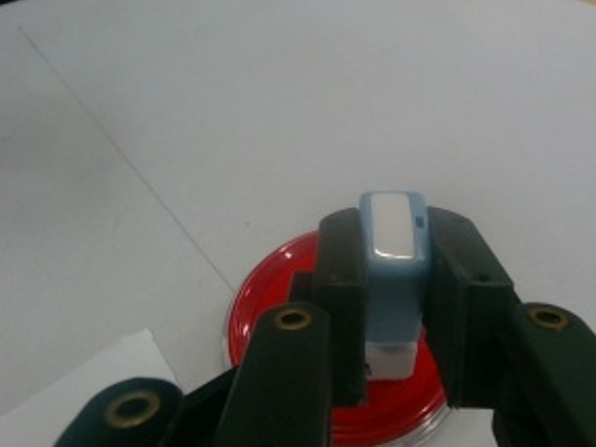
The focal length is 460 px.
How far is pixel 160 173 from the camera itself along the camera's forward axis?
0.748ft

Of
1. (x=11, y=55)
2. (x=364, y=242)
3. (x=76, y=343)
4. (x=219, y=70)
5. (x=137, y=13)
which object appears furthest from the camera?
(x=137, y=13)

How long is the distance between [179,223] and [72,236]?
46 mm

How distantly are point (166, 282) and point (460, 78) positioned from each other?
0.19 metres

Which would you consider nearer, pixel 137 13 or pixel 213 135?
pixel 213 135

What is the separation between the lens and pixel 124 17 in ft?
1.14

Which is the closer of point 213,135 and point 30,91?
point 213,135

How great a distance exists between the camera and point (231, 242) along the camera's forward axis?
0.19 m

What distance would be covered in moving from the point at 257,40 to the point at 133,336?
8.25 inches

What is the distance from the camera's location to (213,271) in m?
0.18

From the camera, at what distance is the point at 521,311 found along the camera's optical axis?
6.8 cm

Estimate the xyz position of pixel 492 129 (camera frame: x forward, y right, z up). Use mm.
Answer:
(216, 96, 47)

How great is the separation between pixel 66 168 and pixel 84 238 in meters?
0.05

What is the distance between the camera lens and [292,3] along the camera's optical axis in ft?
1.09

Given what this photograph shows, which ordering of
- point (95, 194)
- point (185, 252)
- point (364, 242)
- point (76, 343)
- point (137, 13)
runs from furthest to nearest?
point (137, 13)
point (95, 194)
point (185, 252)
point (76, 343)
point (364, 242)

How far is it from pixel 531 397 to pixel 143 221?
0.595 feet

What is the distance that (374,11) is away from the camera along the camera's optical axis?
0.31 meters

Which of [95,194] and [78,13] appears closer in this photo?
[95,194]

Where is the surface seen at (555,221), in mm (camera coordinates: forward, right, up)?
(174, 105, 1)

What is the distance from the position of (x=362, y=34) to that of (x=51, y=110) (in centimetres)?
19.1

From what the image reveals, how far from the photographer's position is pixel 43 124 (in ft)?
0.88

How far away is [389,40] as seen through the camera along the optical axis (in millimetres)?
283

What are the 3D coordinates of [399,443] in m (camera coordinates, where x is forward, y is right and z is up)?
(0.121, 0.028, -0.060)
